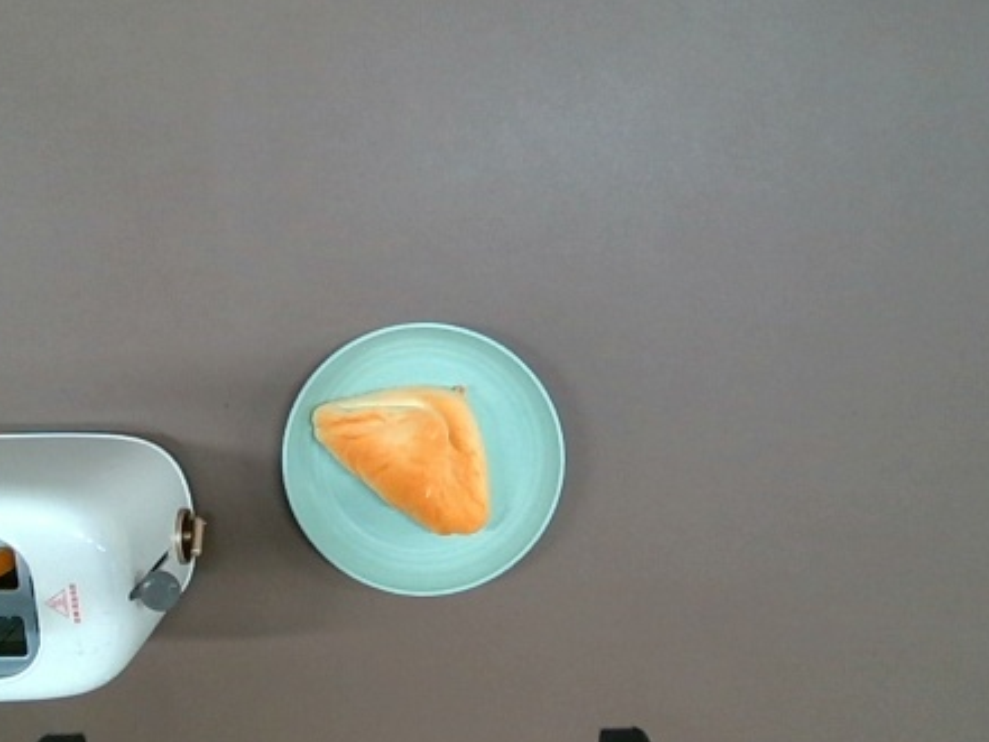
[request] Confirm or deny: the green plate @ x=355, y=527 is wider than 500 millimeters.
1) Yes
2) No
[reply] 2) No
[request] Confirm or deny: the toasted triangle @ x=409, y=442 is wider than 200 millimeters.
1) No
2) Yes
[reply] 1) No
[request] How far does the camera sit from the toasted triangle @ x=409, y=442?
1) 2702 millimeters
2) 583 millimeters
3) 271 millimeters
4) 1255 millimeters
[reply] 2) 583 millimeters
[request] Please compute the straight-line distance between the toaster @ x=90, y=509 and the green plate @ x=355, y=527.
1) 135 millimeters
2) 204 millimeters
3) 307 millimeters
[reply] 2) 204 millimeters
